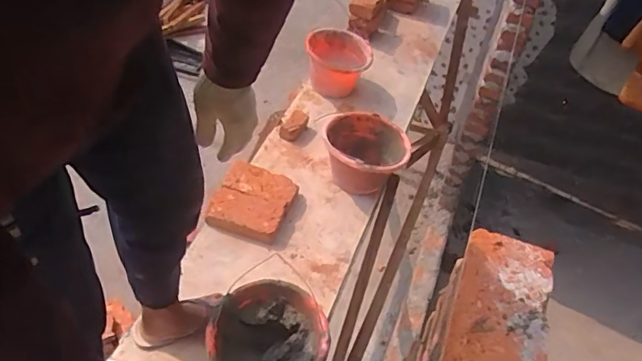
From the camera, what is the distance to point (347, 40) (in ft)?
5.973

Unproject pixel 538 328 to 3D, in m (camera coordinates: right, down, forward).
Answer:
(0.245, 0.167, 0.570)

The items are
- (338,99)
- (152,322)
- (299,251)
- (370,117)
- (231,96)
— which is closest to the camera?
(231,96)

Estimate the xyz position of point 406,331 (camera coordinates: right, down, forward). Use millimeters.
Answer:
(392, 695, 2325)

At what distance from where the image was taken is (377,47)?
6.574 feet

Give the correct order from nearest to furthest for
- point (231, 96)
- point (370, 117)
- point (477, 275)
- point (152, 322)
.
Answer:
1. point (477, 275)
2. point (231, 96)
3. point (152, 322)
4. point (370, 117)

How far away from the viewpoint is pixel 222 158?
75.1 centimetres

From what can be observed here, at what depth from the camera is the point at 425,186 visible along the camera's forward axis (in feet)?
6.955

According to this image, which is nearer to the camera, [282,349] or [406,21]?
[282,349]

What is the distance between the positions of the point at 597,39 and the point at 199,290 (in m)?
2.139

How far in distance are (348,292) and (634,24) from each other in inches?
66.44

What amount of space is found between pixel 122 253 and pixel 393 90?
128.6 cm

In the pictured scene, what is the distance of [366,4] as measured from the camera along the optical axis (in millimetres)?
2036

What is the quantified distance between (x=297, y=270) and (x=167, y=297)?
378 mm

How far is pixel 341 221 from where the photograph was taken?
1.432 m

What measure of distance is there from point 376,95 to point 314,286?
2.718 ft

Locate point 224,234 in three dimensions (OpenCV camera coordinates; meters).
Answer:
(-0.253, 0.143, 1.327)

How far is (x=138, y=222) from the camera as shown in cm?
80.5

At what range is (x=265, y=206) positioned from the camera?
4.456ft

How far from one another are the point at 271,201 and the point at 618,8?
1.835m

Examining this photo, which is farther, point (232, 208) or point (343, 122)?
point (343, 122)

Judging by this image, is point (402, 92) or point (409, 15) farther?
point (409, 15)

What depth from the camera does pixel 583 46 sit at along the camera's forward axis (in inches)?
95.33
